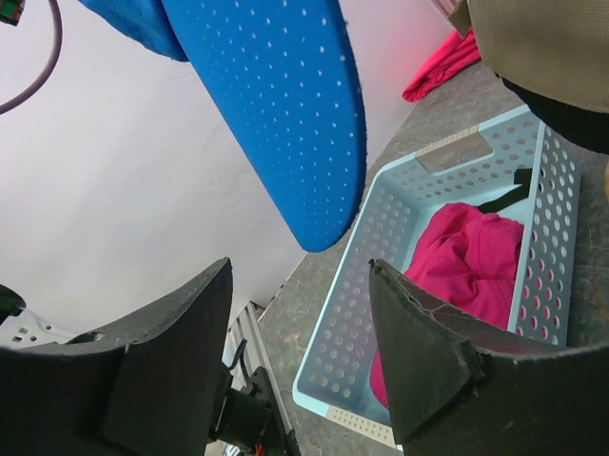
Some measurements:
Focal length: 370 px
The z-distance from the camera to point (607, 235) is 0.29 m.
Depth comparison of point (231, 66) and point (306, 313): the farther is point (306, 313).
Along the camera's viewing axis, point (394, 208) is 0.47 m out.
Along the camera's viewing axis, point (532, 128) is 0.33 m out.
